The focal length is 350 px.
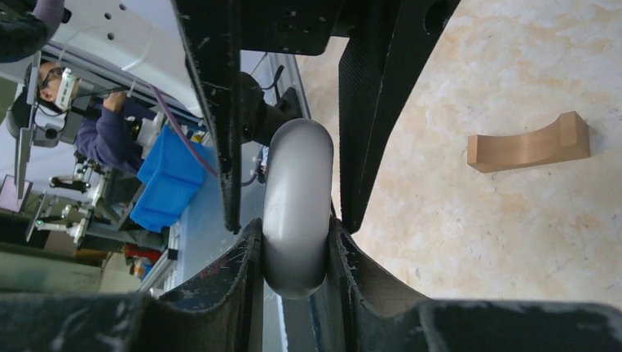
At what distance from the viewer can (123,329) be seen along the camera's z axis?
3.2 cm

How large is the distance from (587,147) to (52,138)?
3.271 ft

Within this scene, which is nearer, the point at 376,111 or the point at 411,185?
the point at 376,111

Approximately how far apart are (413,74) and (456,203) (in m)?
0.230

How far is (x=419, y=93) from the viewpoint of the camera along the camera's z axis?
15.08 inches

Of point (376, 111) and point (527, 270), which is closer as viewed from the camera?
point (376, 111)

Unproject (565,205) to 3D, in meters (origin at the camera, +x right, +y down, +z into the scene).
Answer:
(0.175, 0.020, 0.241)

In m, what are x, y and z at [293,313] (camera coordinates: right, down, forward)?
(-0.022, 0.169, 0.431)

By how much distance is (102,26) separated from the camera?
353mm

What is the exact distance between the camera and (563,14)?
283mm

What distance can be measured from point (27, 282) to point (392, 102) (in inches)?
210.22

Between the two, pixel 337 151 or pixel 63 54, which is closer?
pixel 337 151

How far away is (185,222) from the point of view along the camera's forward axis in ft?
2.879

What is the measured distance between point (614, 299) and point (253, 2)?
0.833ft

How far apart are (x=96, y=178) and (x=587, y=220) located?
3028 mm

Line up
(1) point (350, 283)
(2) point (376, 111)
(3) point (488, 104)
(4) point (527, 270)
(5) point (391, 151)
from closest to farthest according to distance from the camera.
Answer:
1. (1) point (350, 283)
2. (2) point (376, 111)
3. (4) point (527, 270)
4. (3) point (488, 104)
5. (5) point (391, 151)

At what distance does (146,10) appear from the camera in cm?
67.6

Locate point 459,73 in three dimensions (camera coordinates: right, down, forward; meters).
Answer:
(0.147, -0.101, 0.348)

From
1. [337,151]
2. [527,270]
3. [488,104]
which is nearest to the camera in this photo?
[527,270]

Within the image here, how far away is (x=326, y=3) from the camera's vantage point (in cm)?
12.9

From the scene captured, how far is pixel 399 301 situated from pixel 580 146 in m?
0.227

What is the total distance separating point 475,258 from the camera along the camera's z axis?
279mm

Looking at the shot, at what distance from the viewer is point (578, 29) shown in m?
0.270
